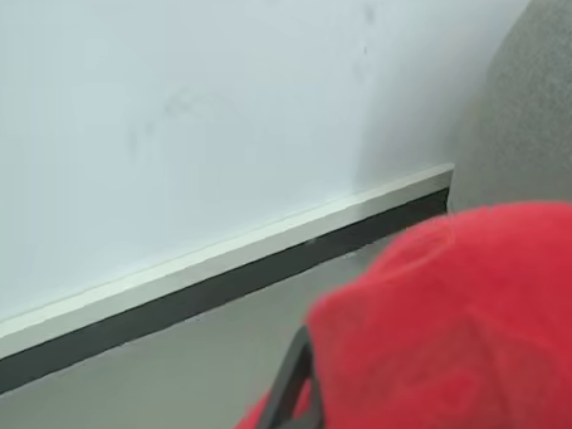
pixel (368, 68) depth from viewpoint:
0.558 metres
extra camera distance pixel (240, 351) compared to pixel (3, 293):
0.085 metres
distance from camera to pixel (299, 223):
0.597 metres
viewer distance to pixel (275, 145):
0.546 metres
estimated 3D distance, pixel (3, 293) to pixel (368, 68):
0.355 metres
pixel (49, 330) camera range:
0.501 metres
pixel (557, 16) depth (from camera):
0.424 metres
